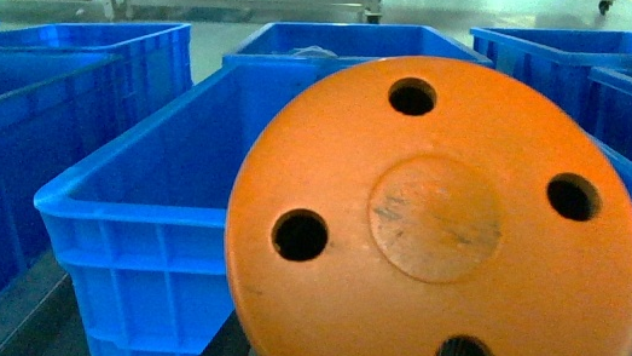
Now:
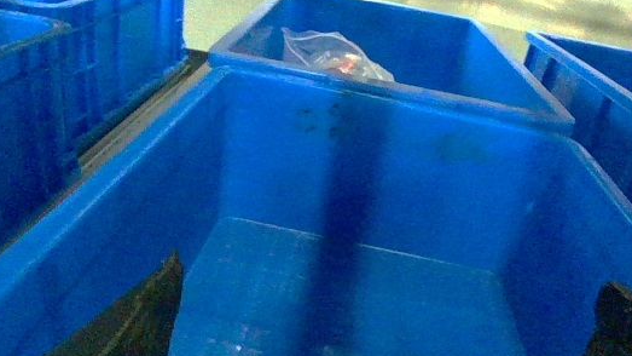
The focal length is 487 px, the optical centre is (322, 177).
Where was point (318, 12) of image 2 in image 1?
[299, 40]
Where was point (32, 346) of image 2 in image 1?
[159, 176]
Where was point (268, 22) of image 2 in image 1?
[260, 47]
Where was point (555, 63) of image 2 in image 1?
[493, 43]
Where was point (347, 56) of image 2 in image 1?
hidden
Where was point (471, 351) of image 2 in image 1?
hidden
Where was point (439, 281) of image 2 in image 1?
hidden
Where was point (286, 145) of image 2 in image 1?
hidden
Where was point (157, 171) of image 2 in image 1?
[205, 112]
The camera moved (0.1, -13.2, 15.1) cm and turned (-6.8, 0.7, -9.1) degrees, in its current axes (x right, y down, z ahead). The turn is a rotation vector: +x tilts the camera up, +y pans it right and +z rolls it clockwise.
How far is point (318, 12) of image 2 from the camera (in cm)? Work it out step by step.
In image 1: (299, 40)
Lens distortion: small
With the camera's turn undone = (299, 40) rotated by (6.8, -0.7, 9.1) degrees = (320, -27)
Disparity in y = -27 - 12 = -39 px
Pixels from centre = -27 - 177 = -204 px
Depth = (focal length · move down - pixels from centre · move ahead) / disparity = (487 · (-13.2) - (-204) · 15.1) / (-39) = (-6428.4 - (-3080.4)) / (-39) = -3348 / (-39) = 85.8 cm
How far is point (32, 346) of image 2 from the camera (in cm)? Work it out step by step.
In image 1: (159, 176)
Lens distortion: small
With the camera's turn undone = (159, 176) rotated by (6.8, -0.7, 9.1) degrees = (157, 91)
Disparity in y = 91 - 346 = -255 px
Pixels from centre = 91 - 177 = -86 px
Depth = (focal length · move down - pixels from centre · move ahead) / disparity = (487 · (-13.2) - (-86) · 15.1) / (-255) = (-6428.4 - (-1298.6)) / (-255) = -5129.8 / (-255) = 20.1 cm
